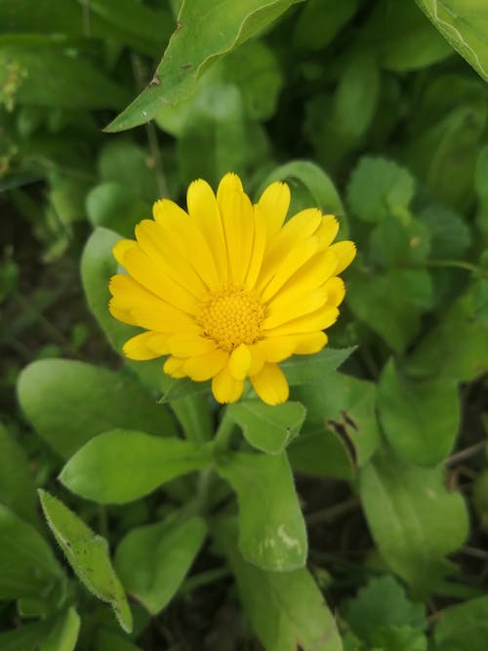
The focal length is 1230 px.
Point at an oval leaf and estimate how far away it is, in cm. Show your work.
Pixel: (130, 465)
Edges: (60, 476), (208, 451)
Size in the image = √((208 − 60)² + (476 − 451)²) = 150 px
Physical size ≈ 3.6 cm
Distance = focal length × physical size ÷ size in the image = 1230 × 3.6 ÷ 150 = 29.5 cm
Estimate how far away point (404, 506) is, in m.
0.337
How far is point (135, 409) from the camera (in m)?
0.328
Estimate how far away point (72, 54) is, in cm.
37.9
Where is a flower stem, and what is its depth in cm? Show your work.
Pixel: (223, 431)
Edges: (219, 451), (227, 406)
Size in the image = √((227 − 219)² + (451 − 406)²) = 46 px
Physical size ≈ 1.2 cm
Distance = focal length × physical size ÷ size in the image = 1230 × 1.2 ÷ 46 = 32.1 cm
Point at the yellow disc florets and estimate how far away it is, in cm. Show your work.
Pixel: (231, 316)
Edges: (198, 316), (264, 317)
Size in the image = √((264 − 198)² + (317 − 316)²) = 66 px
Physical size ≈ 1.4 cm
Distance = focal length × physical size ÷ size in the image = 1230 × 1.4 ÷ 66 = 26.1 cm
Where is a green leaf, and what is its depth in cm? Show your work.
Pixel: (94, 398)
Edges: (18, 392), (172, 420)
Size in the image = √((172 − 18)² + (420 − 392)²) = 157 px
Physical size ≈ 4.1 cm
Distance = focal length × physical size ÷ size in the image = 1230 × 4.1 ÷ 157 = 32.1 cm
